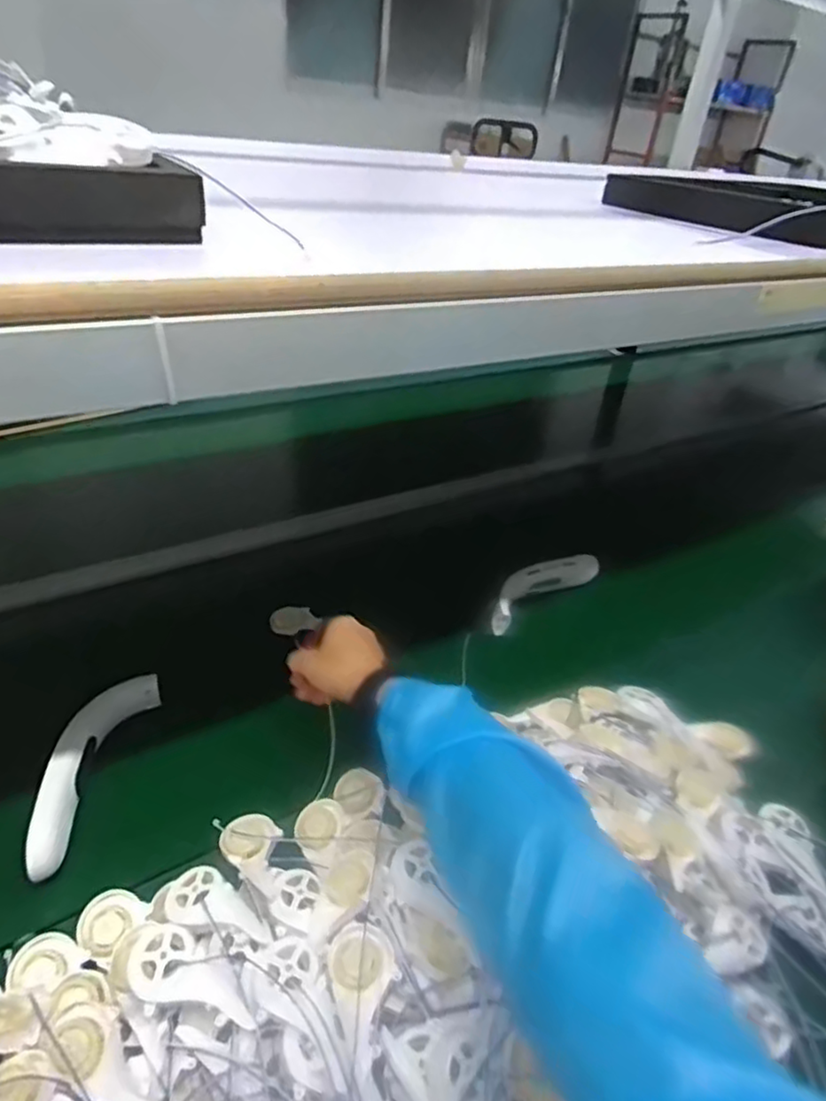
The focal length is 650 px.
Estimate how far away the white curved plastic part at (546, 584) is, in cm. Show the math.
Endpoints: (487, 629), (598, 561)
Real size ≈ 17.4 cm
Apparent size = √((598 - 487)² + (629 - 561)²) = 130 px
Distance = focal length · real size / apparent size = 650 · 17.4 / 130 = 87.0 cm
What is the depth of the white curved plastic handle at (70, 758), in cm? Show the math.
Endpoints: (155, 674), (28, 880)
Real size ≈ 21.4 cm
Apparent size = √((155 - 28)² + (880 - 674)²) = 242 px
Distance = focal length · real size / apparent size = 650 · 21.4 / 242 = 57.5 cm
